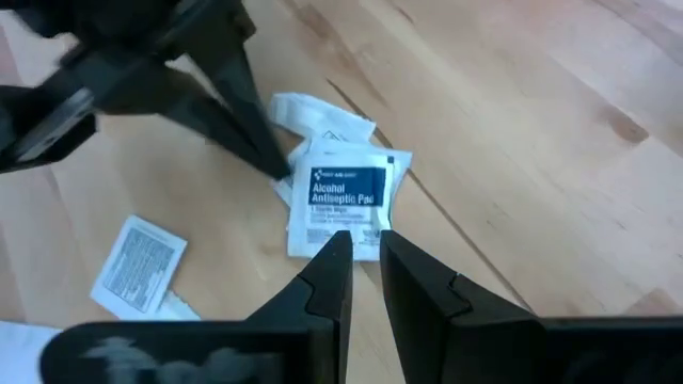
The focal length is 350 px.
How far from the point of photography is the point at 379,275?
6.14 inches

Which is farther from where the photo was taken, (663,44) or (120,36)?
(663,44)

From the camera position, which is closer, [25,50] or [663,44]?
[663,44]

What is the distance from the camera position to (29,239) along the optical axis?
0.707 feet

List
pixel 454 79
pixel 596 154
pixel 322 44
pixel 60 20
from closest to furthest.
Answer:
pixel 60 20, pixel 596 154, pixel 454 79, pixel 322 44

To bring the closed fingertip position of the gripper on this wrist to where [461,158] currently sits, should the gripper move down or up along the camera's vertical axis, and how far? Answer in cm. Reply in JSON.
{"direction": "up", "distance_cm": 3.4}

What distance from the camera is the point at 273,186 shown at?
182 millimetres

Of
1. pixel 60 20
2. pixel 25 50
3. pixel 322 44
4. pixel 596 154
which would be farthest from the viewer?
pixel 25 50

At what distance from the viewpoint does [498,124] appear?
16.1 cm

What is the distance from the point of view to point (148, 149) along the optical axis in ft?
0.69

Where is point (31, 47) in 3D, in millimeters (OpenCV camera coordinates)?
(-240, -112, 270)

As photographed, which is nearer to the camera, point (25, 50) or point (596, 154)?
point (596, 154)

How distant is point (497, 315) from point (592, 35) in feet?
0.54

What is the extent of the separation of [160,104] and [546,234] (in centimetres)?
16.7

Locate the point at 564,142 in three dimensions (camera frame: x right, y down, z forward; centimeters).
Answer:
(9.9, -2.1, 15.1)

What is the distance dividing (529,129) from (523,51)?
4.1cm

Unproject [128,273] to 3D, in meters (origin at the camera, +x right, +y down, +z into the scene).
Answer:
(-0.115, 0.045, 0.189)

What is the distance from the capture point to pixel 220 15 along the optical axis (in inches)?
5.12

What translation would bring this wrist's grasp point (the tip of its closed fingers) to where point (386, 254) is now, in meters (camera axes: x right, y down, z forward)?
(0.004, 0.000, -0.005)

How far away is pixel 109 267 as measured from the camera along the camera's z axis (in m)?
0.19

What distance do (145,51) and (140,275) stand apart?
0.387ft

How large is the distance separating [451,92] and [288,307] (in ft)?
0.47

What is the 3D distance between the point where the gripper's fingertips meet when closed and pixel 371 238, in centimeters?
5.1

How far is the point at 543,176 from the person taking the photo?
0.491 ft

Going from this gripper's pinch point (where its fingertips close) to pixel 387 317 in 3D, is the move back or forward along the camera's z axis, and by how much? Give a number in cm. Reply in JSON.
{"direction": "forward", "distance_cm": 4.1}

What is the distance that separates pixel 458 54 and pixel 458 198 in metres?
0.07

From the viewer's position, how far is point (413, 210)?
0.16m
